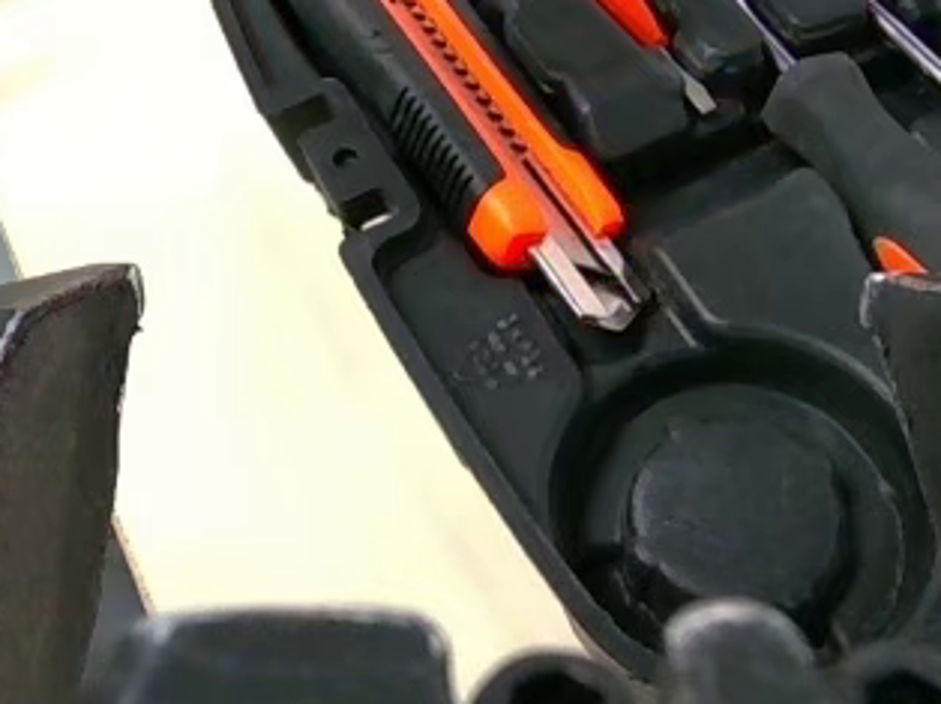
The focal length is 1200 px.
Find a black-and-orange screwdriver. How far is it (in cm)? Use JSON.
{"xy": [385, 19], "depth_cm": 24.1}
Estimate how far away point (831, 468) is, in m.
0.186
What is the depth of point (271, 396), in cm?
22.1
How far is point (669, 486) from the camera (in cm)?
18.7
